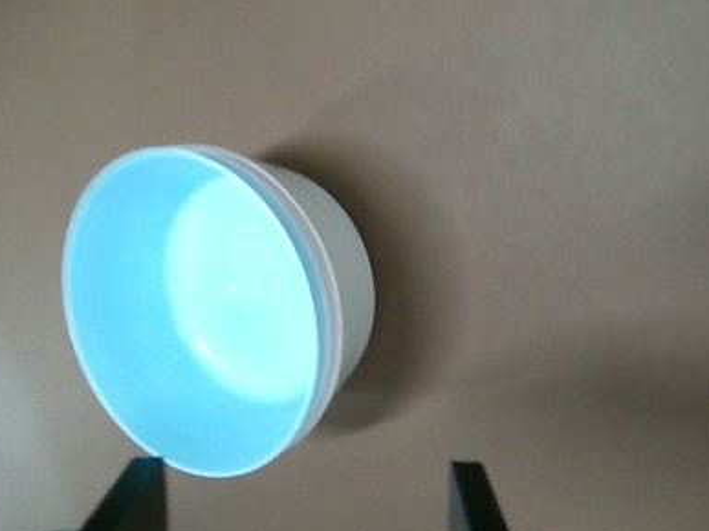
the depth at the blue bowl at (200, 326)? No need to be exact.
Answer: 12 inches
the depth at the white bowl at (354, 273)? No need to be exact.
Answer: 10 inches
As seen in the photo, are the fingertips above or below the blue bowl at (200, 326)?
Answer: below
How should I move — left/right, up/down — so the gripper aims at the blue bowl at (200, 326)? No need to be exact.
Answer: 2 inches to the left and 0 inches up
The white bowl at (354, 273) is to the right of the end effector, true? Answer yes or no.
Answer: yes
